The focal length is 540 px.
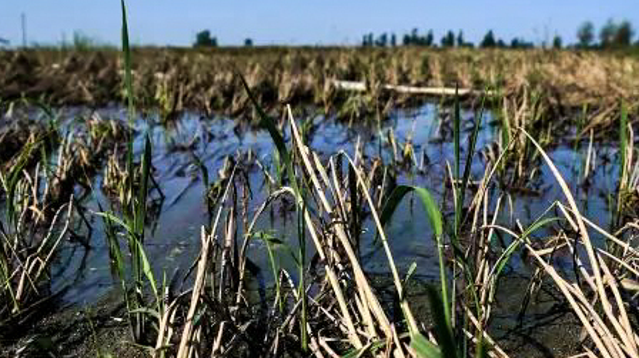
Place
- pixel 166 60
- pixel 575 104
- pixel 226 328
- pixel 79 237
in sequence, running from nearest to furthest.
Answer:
pixel 226 328 → pixel 79 237 → pixel 575 104 → pixel 166 60

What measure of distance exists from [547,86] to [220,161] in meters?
5.86

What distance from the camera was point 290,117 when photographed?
2.06 m

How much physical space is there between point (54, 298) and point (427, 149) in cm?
456

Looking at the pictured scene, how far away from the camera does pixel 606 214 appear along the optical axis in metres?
3.92

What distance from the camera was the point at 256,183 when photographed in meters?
4.81

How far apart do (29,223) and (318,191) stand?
2.61m

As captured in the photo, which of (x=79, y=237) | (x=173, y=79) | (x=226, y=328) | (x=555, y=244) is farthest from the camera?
(x=173, y=79)

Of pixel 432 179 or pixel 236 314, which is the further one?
pixel 432 179

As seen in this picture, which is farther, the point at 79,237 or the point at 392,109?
the point at 392,109

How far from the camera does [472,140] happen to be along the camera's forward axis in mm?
1759

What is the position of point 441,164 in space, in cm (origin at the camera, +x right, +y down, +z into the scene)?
(127, -14, 557)

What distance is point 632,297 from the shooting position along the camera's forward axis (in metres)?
2.19

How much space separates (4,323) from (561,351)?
221 cm

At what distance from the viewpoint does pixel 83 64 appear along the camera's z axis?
480 inches

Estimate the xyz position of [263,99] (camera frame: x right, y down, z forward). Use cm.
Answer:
(-99, -139, 963)

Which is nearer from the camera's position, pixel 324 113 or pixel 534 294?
pixel 534 294

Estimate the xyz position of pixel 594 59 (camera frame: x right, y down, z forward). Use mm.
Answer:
(6733, -2917, 13211)

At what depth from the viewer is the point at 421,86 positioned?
34.4 feet

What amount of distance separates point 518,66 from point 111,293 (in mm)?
11279

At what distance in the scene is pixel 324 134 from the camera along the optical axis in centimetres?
725

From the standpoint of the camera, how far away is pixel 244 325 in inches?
74.4

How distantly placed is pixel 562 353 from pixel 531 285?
31 centimetres
